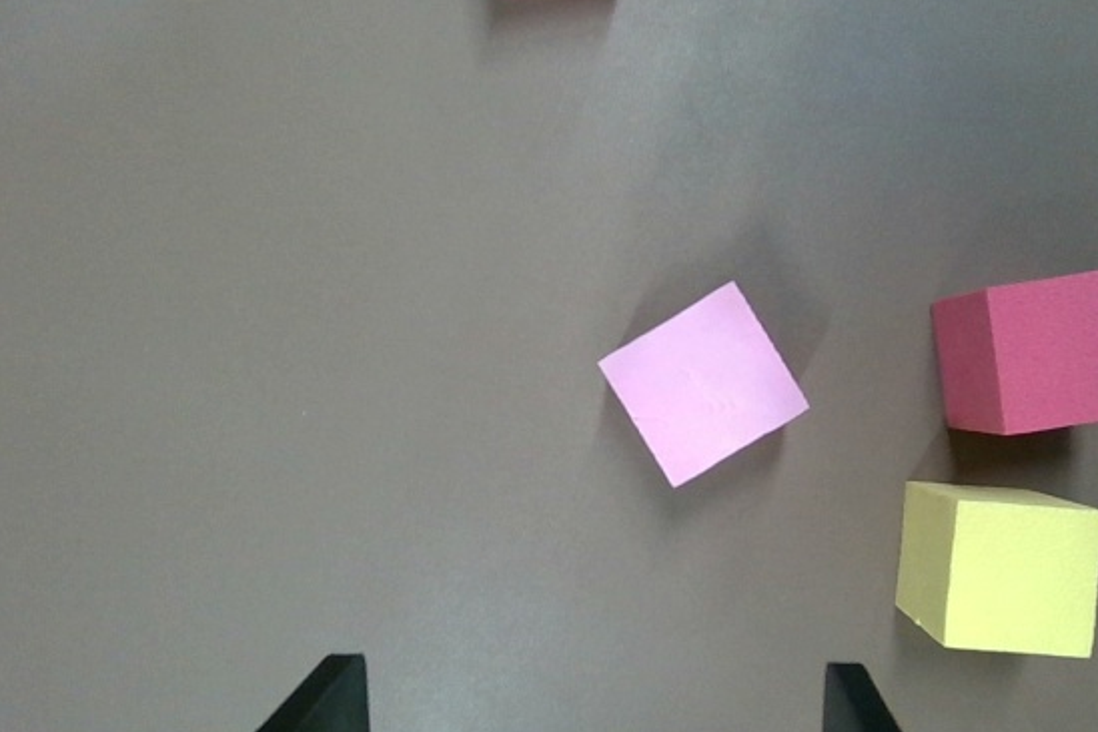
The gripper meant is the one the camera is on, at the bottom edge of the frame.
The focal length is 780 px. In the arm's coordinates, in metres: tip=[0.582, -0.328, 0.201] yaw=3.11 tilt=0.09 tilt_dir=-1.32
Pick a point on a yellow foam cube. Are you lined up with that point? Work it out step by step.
Yellow foam cube: pixel (1002, 564)
Spot straight below the gripper: (635, 536)
Error right in the image ≈ 0.148 m
Error up in the image ≈ -0.002 m
Image right, in the arm's axes = (cos(yaw), sin(yaw)) = (cos(3.11), sin(3.11)) = (-1.000, 0.032)
Image up, in the arm's axes = (-sin(yaw), cos(yaw)) = (-0.032, -1.000)
Move = error right × image right + error up × image up = 0.148 × (-1.000, 0.032) + (-0.002) × (-0.032, -1.000) = (-0.148, 0.007) m
New position = tip + move = (0.582, -0.328) + (-0.148, 0.007) = (0.434, -0.321) m
Length of the move = √((-0.148)² + 0.007²) = 0.148 m
Lined up (within 0.02 m)? 0.148 ≥ 0.02, so no
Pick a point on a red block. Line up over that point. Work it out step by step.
Red block: pixel (1046, 353)
Spot straight below the gripper: (635, 536)
Error right in the image ≈ 0.168 m
Error up in the image ≈ 0.081 m
Image right, in the arm's axes = (cos(yaw), sin(yaw)) = (cos(3.11), sin(3.11)) = (-1.000, 0.032)
Image up, in the arm's axes = (-sin(yaw), cos(yaw)) = (-0.032, -1.000)
Move = error right × image right + error up × image up = 0.168 × (-1.000, 0.032) + 0.081 × (-0.032, -1.000) = (-0.171, -0.076) m
New position = tip + move = (0.582, -0.328) + (-0.171, -0.076) = (0.411, -0.404) m
Length of the move = √((-0.171)² + (-0.076)²) = 0.187 m
Lined up before the move (within 0.02 m)? 0.187 ≥ 0.02, so no
